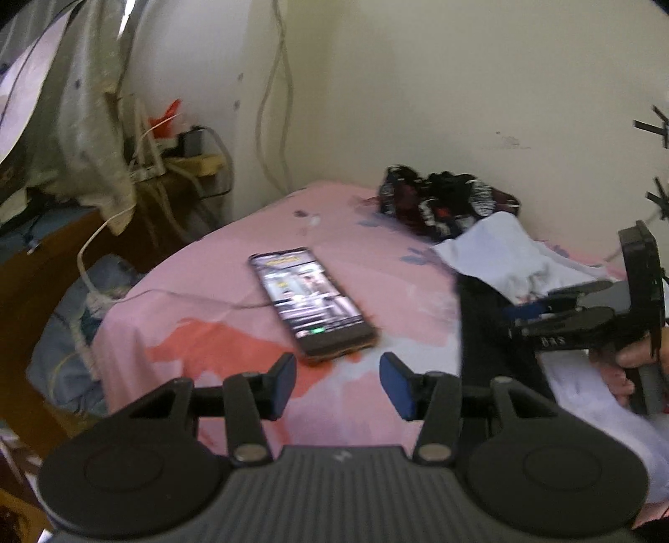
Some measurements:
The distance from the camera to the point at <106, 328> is 0.263 metres.
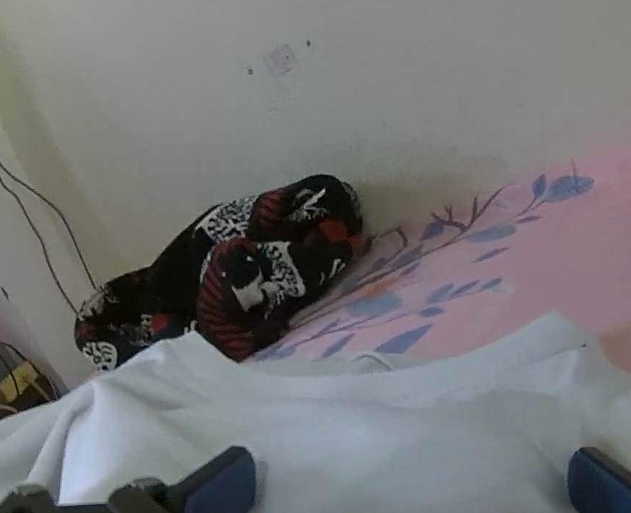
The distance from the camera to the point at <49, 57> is 0.709 metres.
